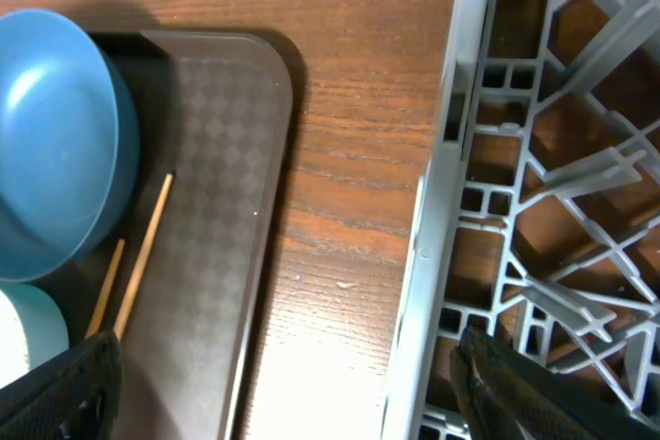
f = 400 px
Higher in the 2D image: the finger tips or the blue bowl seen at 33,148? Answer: The blue bowl seen at 33,148 is higher in the 2D image.
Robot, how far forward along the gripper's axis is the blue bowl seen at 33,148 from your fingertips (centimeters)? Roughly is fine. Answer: About 27cm along the axis.
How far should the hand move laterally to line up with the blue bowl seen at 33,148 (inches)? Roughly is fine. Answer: 9in to the left, roughly.
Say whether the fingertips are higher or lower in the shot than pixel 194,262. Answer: In the shot, the fingertips appear lower than pixel 194,262.
